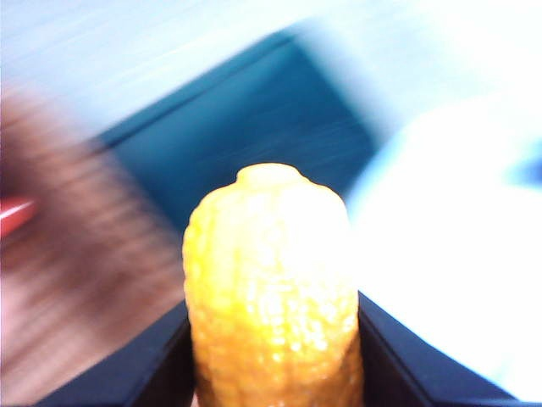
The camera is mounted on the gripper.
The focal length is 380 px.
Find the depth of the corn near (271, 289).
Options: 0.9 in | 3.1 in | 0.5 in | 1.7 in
3.1 in
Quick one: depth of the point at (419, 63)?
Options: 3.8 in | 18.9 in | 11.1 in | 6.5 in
18.9 in
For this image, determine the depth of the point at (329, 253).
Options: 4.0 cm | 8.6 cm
8.6 cm
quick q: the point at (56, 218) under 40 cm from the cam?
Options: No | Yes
Yes
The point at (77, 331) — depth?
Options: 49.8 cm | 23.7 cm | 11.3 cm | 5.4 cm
23.7 cm
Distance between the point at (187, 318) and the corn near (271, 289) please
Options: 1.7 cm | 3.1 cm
3.1 cm
